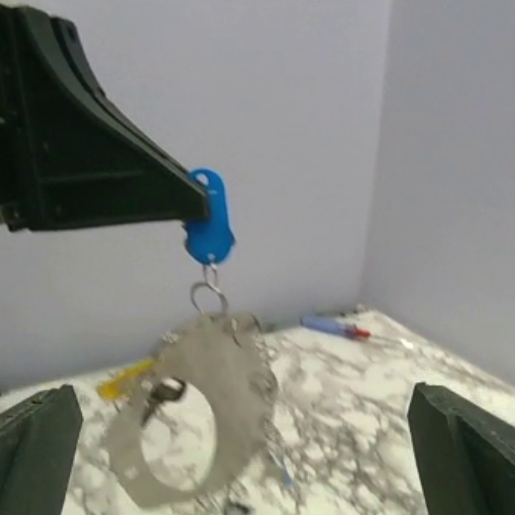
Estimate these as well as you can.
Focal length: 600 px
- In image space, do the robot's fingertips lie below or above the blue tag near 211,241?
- below
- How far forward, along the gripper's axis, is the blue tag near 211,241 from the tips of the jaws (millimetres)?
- about 147 mm
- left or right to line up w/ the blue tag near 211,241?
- left
